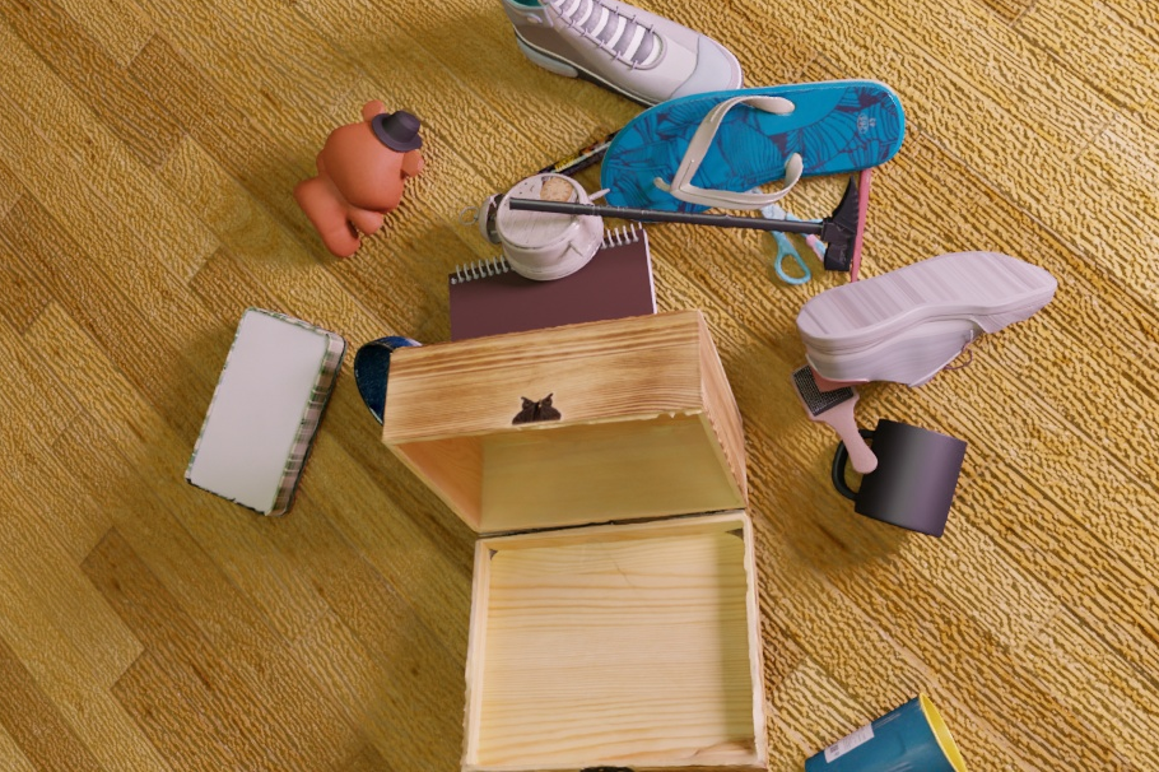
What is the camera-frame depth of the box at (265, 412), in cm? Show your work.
Edge pixels: (300, 320), (236, 503)
True span across the view ≈ 20.7 cm
Span in pixels = √((300 - 236)² + (503 - 320)²) = 194 px
Focal length ≈ 1170 px
Distance = focal length × true span / span in pixels = 1170 × 20.7 / 194 = 124.8 cm
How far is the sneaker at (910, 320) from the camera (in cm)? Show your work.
Edge pixels: (805, 358), (1056, 282)
True span across the view ≈ 23.6 cm
Span in pixels = √((1056 - 805)² + (358 - 282)²) = 262 px
Distance = focal length × true span / span in pixels = 1170 × 23.6 / 262 = 105.4 cm
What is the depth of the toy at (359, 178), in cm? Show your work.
Edge pixels: (414, 115), (326, 247)
True span across the view ≈ 16.6 cm
Span in pixels = √((414 - 326)² + (247 - 115)²) = 159 px
Distance = focal length × true span / span in pixels = 1170 × 16.6 / 159 = 122.2 cm
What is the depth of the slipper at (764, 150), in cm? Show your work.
Edge pixels: (601, 177), (900, 100)
True span across the view ≈ 29.1 cm
Span in pixels = √((900 - 601)² + (177 - 100)²) = 309 px
Distance = focal length × true span / span in pixels = 1170 × 29.1 / 309 = 110.2 cm
